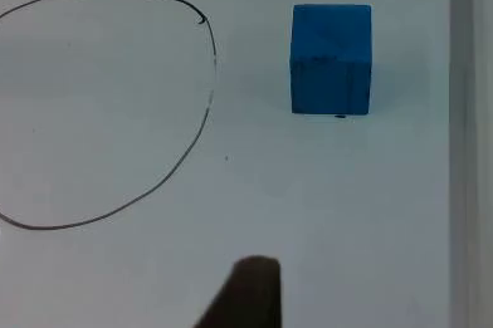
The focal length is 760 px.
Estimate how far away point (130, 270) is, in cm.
42.5
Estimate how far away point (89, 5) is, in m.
0.571
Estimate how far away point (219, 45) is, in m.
0.539
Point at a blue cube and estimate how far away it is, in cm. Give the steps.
Pixel: (331, 60)
Endpoints: (330, 4), (330, 114)
Size in the image = 114 - 4 = 110 px
Real size ~ 7.0 cm
Distance from the camera = focal length * real size / size in the image = 760 * 7.0 / 110 = 48.4 cm
